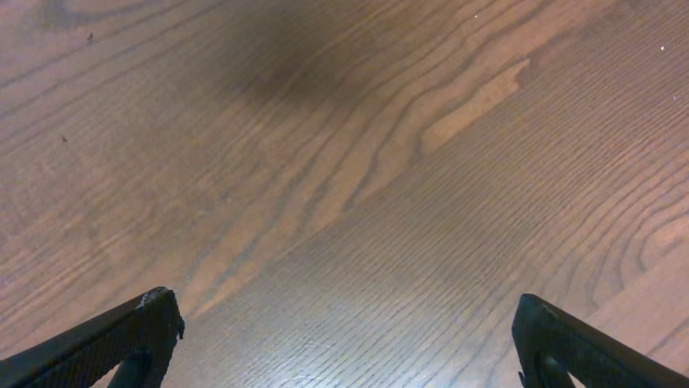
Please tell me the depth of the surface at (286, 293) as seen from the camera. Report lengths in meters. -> About 0.272 m.
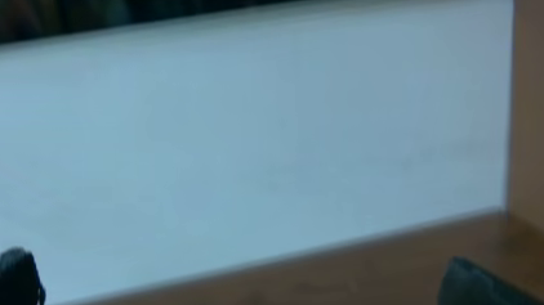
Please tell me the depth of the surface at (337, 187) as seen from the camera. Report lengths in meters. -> About 0.656 m.
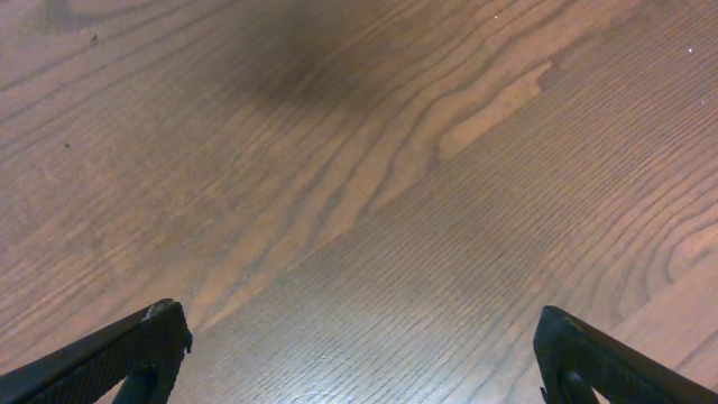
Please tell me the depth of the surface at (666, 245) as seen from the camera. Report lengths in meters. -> About 0.285 m.
